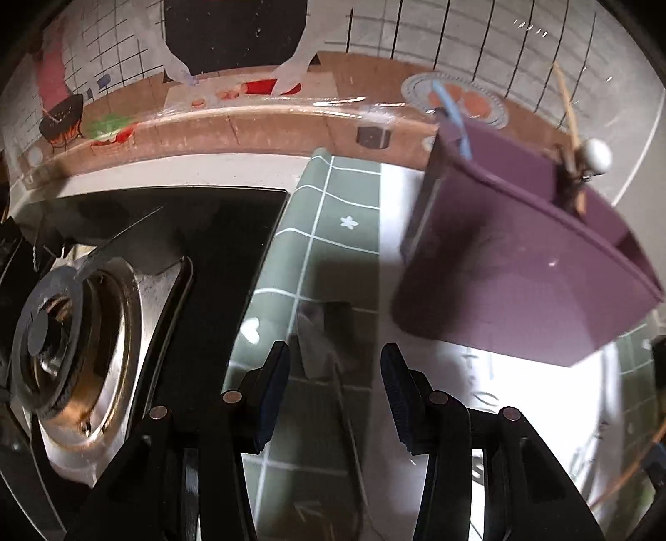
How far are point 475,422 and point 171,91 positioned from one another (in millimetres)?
381

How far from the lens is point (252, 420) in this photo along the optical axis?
0.223ft

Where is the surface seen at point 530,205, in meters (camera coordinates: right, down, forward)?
(0.065, -0.025, 0.064)

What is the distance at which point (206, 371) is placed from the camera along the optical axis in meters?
0.124

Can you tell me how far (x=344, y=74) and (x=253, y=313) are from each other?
22.5 cm

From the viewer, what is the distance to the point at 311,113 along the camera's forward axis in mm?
215

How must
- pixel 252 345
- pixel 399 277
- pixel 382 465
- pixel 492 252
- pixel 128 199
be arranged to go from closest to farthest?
pixel 492 252, pixel 382 465, pixel 252 345, pixel 399 277, pixel 128 199

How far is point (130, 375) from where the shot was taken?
10.8 centimetres

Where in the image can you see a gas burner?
(71, 341)

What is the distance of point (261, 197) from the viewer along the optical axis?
0.668 ft

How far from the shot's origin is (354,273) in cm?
17.0

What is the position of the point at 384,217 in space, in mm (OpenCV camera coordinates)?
(42, -52, 203)

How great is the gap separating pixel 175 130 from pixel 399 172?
27.1cm

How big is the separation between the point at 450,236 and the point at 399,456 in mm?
113

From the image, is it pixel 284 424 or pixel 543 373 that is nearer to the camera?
pixel 284 424

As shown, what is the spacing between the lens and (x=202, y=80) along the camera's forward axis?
18.5cm

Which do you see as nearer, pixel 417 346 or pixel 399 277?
pixel 417 346

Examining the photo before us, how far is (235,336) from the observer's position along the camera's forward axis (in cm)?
13.8
